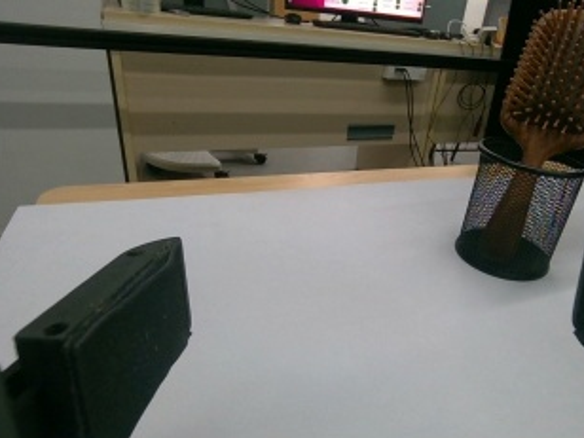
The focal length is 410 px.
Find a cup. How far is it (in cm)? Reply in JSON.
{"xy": [524, 196], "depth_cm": 31.3}
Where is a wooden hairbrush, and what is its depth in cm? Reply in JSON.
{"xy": [583, 38], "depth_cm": 33.4}
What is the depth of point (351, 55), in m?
1.173
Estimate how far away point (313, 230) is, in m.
0.390
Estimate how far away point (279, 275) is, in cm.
31.8
